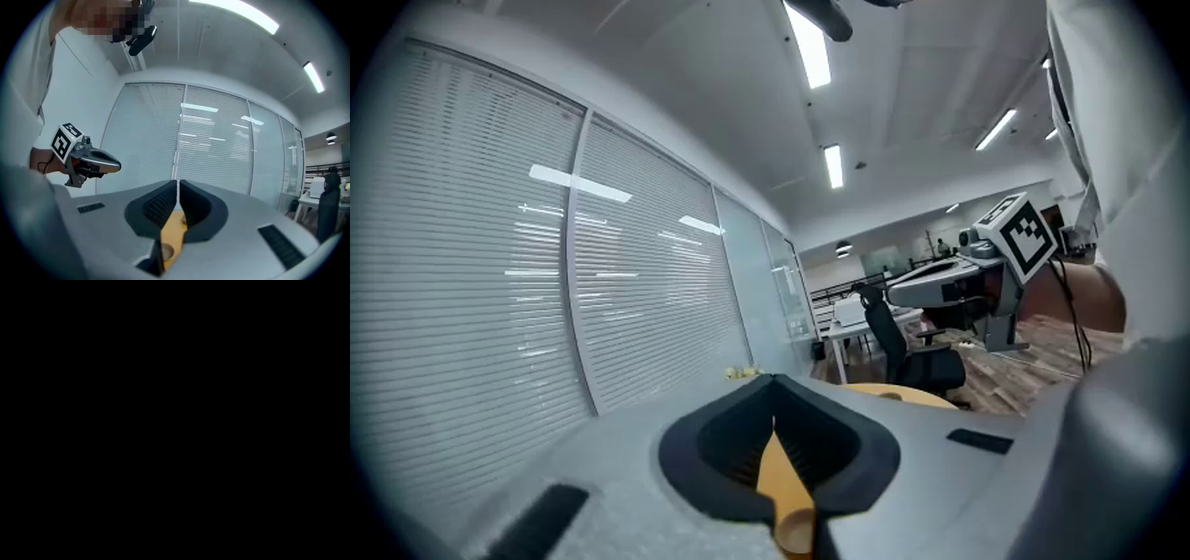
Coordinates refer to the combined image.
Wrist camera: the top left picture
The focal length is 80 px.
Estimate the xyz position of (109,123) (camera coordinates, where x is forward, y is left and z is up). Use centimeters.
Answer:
(100.4, 100.5, 24.8)

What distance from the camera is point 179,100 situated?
109.4cm

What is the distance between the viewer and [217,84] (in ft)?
3.836

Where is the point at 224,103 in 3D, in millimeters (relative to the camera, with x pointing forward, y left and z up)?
(1106, -718, 551)

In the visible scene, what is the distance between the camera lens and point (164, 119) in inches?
40.32

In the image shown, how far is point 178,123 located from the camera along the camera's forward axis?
3.338 feet

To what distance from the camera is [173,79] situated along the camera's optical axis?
1174 millimetres

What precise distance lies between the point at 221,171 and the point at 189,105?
0.942m

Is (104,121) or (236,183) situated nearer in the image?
(236,183)

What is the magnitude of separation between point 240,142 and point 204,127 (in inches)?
21.97

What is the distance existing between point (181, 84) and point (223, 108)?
0.748 meters

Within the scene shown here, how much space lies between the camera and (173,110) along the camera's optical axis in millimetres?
1058

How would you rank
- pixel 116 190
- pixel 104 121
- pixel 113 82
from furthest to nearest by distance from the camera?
pixel 113 82, pixel 104 121, pixel 116 190

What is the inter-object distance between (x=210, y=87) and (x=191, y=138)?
2.954 feet

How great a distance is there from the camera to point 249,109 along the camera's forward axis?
3.559 ft

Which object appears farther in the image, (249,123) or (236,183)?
(249,123)

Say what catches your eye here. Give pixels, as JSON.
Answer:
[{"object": "bowl", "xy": [165, 251]}]

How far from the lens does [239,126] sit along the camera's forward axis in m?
1.029
